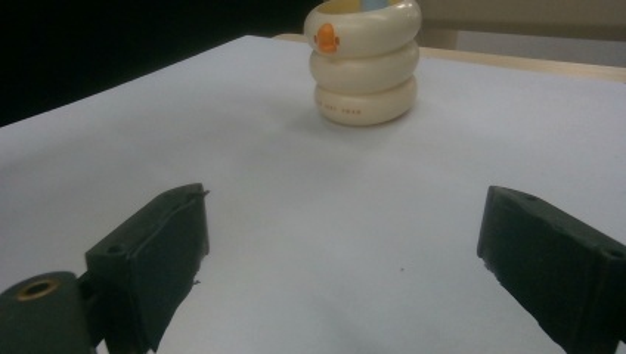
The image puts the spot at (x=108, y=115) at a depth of 41 cm.
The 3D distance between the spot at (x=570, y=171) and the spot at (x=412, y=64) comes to 15 cm.
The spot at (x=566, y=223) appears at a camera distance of 7 cm.
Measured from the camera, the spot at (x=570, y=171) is 23 cm away.
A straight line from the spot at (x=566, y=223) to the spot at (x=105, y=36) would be 67 cm long.
